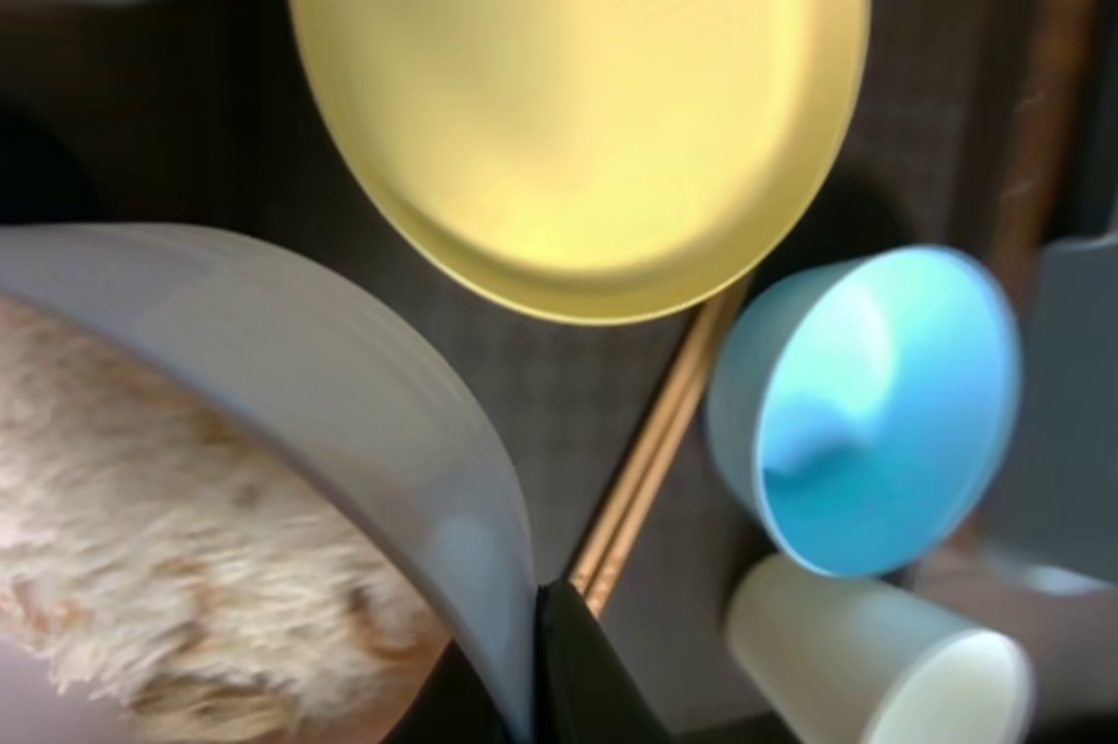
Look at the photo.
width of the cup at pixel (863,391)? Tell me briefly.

The cup at pixel (863,391) is roughly 0.120 m across.

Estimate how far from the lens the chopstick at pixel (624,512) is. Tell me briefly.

In this image, the depth of the chopstick at pixel (624,512) is roughly 0.261 m.

